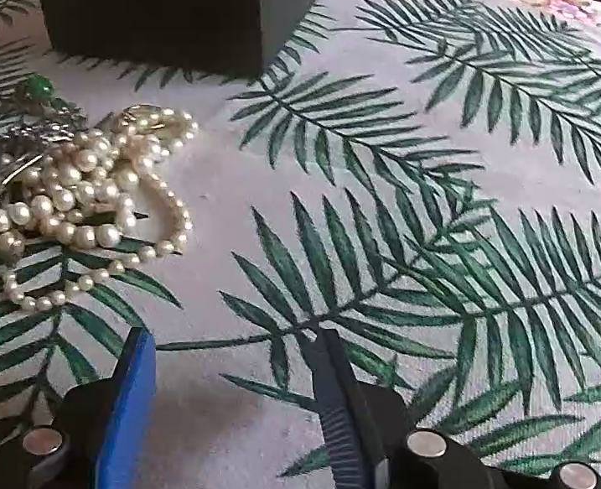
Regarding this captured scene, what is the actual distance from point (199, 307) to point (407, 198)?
84mm

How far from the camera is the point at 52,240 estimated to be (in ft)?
0.537

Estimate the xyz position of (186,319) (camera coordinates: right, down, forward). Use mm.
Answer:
(-33, 22, 147)

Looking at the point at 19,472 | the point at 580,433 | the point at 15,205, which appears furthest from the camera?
the point at 15,205

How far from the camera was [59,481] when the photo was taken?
0.069m

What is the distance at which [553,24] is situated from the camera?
0.986 ft

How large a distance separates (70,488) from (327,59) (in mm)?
227

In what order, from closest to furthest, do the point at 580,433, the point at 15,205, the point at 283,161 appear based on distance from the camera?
the point at 580,433 < the point at 15,205 < the point at 283,161

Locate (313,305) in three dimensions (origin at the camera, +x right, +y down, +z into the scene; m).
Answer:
(0.004, 0.018, 0.153)

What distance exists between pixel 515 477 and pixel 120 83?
230mm

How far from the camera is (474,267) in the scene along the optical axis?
6.46 inches

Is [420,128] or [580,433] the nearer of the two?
[580,433]

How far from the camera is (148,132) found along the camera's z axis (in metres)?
0.194

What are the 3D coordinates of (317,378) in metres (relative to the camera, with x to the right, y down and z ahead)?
(0.004, 0.031, 0.116)

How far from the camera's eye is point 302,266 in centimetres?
16.2

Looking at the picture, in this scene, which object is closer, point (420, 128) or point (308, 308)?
point (308, 308)

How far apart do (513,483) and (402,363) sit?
6.5 centimetres

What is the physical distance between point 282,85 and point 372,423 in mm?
178

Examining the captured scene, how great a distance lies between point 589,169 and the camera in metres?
0.200

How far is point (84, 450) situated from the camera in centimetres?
7.5

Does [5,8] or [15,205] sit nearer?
[15,205]

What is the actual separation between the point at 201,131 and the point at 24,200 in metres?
0.078

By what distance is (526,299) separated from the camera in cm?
15.6
